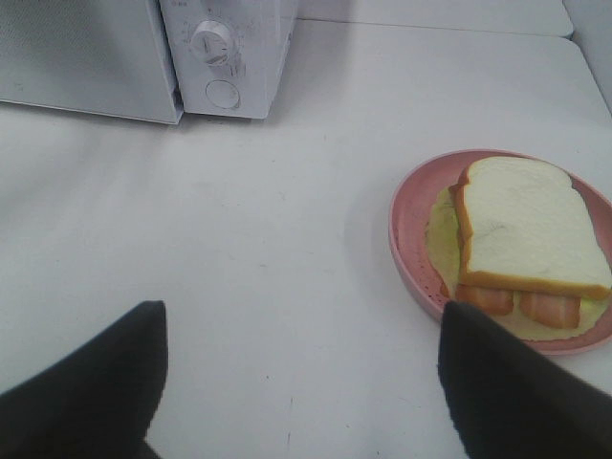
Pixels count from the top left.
Lining up the fingers on the microwave at (141, 59) means moving them 157 millimetres to the left and 42 millimetres up.
In this image, the pink plate at (417, 191) sits on the gripper's right.
Seen from the wrist camera, the round button at (222, 93) sits off the gripper axis vertically, at 9 millimetres up.
The pink plate at (417, 191) lies at roughly 455 millimetres from the camera.
Measured left/right from the fingertips, the round button at (222, 93) sits 79 millimetres to the left.
